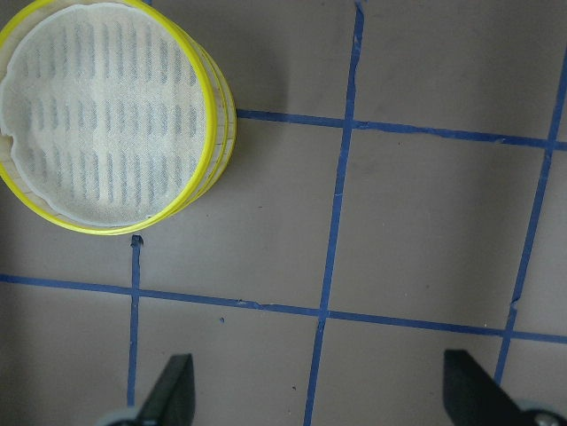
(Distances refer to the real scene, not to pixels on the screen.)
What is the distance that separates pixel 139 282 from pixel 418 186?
36.8 cm

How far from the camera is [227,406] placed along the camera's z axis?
21.83 inches

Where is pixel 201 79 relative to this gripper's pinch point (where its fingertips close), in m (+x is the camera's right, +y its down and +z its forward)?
(-0.084, -0.174, 0.193)

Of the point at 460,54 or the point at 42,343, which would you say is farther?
the point at 42,343

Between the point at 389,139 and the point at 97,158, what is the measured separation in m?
0.318

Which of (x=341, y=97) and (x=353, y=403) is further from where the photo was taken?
(x=353, y=403)

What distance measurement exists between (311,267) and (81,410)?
37.8 cm

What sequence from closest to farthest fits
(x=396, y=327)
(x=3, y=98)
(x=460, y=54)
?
1. (x=3, y=98)
2. (x=460, y=54)
3. (x=396, y=327)

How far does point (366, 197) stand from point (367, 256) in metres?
0.073

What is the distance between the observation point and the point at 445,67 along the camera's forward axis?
0.463 meters

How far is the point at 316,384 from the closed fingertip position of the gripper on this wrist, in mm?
419

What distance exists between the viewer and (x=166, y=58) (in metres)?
0.385

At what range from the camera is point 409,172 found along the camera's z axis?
48.7cm

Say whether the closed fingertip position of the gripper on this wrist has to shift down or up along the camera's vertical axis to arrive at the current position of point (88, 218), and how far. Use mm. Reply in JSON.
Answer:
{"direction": "up", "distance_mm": 53}

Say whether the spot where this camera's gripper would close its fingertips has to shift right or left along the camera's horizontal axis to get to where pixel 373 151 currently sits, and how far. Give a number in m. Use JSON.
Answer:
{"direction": "right", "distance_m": 0.092}

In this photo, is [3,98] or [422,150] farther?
[422,150]

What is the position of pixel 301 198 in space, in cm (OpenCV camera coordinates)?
(2.1, -1.9, 49.9)

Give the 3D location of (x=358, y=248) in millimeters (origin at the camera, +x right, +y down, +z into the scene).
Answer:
(91, 41, 507)

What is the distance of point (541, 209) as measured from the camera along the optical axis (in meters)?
0.488

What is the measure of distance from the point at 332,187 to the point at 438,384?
11.62 inches

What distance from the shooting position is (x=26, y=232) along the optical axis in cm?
52.0

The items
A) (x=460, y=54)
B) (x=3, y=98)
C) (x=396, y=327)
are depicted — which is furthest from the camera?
(x=396, y=327)

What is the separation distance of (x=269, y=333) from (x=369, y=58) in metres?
0.356

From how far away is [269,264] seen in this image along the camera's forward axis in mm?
516

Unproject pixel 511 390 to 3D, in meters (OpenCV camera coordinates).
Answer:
(0.295, 0.229, 0.533)

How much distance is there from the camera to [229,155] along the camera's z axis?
466mm

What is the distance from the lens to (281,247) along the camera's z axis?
51.1 cm
